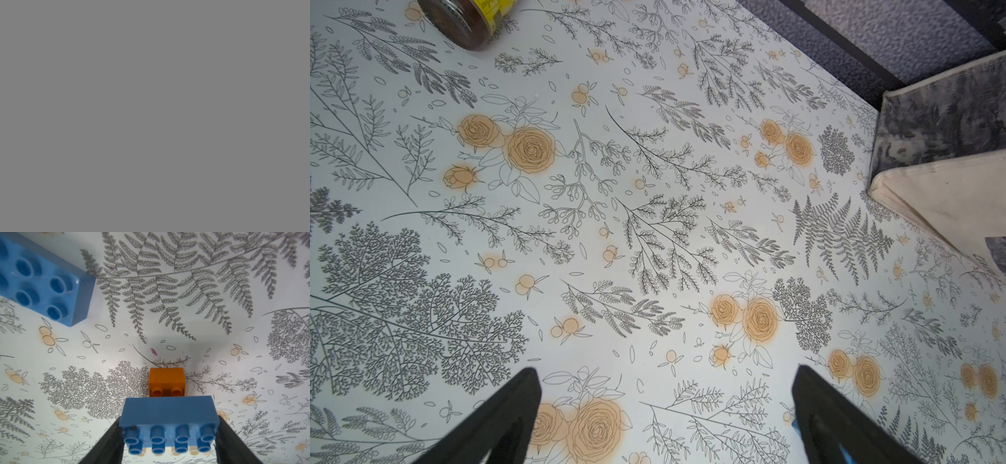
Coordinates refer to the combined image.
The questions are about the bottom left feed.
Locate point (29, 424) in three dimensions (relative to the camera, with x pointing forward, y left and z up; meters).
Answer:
(0.174, 0.151, -0.087)

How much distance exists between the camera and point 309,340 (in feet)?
0.330

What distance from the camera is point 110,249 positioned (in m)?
0.086

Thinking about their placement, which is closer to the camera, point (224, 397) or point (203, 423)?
point (203, 423)

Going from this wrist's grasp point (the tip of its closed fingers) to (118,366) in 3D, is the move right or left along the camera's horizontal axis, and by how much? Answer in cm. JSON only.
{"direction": "left", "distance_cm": 4.4}

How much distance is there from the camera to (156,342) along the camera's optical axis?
0.113 m

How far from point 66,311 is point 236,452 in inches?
4.69

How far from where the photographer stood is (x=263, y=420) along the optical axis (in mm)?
149

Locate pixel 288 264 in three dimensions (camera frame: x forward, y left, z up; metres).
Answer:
(0.080, -0.091, 0.053)

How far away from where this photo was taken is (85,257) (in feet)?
0.295

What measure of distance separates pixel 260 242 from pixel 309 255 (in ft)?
0.118

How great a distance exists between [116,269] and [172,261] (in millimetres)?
38

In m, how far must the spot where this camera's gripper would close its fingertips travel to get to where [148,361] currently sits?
0.051

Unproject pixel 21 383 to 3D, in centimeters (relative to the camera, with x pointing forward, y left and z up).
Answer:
(14.4, 13.3, -3.4)

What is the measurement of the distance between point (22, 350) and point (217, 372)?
7.01 inches

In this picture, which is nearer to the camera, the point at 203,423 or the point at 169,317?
the point at 203,423

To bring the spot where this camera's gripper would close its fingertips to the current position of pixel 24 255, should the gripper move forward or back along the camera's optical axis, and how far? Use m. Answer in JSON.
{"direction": "back", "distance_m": 0.021}

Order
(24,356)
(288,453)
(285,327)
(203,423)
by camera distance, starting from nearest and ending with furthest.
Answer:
(203,423) < (285,327) < (24,356) < (288,453)

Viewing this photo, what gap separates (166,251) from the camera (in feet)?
0.274

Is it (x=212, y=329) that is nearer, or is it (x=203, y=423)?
(x=203, y=423)

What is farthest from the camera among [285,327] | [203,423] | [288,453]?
[288,453]

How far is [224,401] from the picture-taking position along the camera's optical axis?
5.44 inches

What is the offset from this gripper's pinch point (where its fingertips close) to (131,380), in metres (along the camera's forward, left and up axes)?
(0.039, 0.033, 0.021)

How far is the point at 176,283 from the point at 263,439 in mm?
226

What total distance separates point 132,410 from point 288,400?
0.570 feet

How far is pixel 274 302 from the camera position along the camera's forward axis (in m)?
0.090

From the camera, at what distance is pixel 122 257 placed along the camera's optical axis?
88 millimetres
